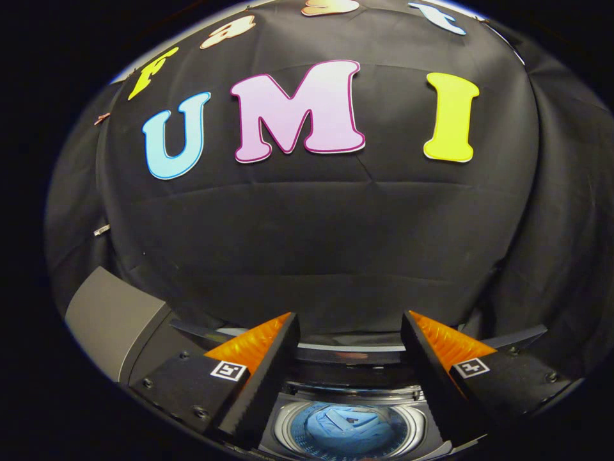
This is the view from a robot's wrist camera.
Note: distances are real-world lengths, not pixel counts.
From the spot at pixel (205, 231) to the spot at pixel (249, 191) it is 25.1 cm.
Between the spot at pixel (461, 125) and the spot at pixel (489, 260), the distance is 59.8 cm.
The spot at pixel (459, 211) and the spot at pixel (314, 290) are 60.7 cm apart.
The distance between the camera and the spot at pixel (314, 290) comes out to 76.4 cm.
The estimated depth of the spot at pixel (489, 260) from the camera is 58.3 cm.
